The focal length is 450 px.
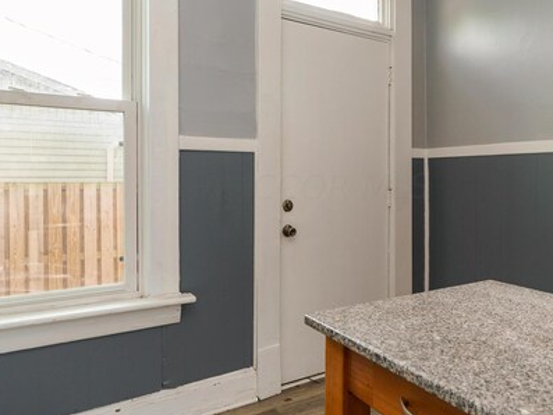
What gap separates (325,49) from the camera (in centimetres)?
258

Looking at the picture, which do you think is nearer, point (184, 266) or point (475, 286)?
point (475, 286)

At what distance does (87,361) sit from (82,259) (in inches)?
17.2

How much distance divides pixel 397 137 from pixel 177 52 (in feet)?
4.76

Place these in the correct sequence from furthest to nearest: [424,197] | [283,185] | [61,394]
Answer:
[424,197] > [283,185] > [61,394]

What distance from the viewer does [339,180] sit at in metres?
2.67

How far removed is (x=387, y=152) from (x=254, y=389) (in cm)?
161

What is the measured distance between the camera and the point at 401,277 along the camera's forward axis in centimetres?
291

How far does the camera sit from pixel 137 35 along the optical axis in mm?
2163

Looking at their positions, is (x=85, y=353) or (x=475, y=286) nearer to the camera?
(x=475, y=286)

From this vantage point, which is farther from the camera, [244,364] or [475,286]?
[244,364]

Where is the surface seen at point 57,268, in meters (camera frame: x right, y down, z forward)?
(-0.92, 0.26, 2.10)

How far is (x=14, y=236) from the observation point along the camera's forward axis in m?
2.02

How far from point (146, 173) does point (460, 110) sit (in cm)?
189

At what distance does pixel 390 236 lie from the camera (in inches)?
113

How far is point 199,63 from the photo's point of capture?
2.25 metres

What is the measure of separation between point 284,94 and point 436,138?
1125 mm

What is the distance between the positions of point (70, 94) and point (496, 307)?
6.29 feet

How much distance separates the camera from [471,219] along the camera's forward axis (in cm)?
262

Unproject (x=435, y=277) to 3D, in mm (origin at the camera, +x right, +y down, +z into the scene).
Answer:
(1086, 479, 2936)

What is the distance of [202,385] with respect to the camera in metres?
2.32

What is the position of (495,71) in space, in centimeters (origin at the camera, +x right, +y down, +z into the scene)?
(129, -80, 244)

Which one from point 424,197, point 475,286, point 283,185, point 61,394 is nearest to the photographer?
point 475,286
